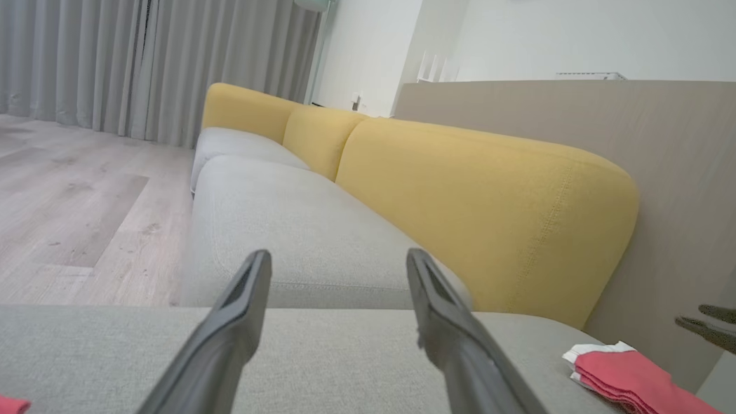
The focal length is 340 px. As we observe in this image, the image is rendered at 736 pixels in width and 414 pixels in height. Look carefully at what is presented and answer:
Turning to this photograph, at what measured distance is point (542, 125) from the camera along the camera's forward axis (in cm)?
111.6

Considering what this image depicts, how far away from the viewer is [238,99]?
249.9 centimetres

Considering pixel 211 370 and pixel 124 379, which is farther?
pixel 124 379

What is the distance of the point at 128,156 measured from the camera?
2.27 metres

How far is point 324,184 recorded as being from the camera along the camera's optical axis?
1.30 meters

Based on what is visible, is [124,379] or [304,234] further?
[304,234]

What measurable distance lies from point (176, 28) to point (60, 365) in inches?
137.21

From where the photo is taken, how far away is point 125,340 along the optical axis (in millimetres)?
261

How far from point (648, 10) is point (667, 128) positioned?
606mm

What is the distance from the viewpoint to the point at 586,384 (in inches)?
15.45

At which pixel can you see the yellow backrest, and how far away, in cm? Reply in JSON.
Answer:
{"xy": [484, 210], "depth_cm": 83.5}

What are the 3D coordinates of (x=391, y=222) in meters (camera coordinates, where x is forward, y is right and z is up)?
(1.157, 0.076, -0.054)

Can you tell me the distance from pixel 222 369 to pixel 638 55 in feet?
4.97

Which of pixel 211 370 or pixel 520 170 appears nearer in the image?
pixel 211 370

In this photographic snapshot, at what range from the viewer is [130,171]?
6.448 ft

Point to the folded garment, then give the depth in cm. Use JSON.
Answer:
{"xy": [659, 399], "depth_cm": 35.6}

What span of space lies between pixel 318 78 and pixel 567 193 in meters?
2.88

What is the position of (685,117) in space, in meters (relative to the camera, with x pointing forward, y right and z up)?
(0.798, 0.694, 0.196)

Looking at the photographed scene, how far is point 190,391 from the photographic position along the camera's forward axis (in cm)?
5.7
